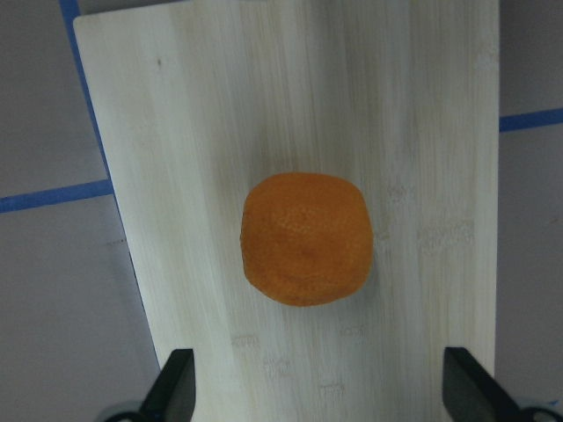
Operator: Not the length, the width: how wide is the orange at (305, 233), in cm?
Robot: 6.6 centimeters.
